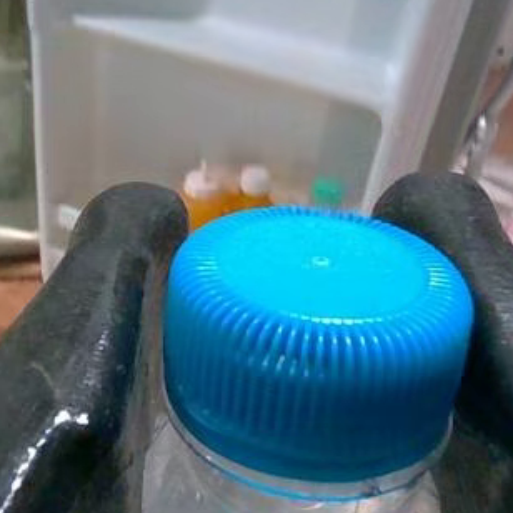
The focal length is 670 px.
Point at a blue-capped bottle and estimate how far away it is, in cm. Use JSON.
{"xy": [315, 327], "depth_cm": 6.1}
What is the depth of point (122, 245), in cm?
7.7
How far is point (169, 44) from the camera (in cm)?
58.0
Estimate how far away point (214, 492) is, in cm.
7.1
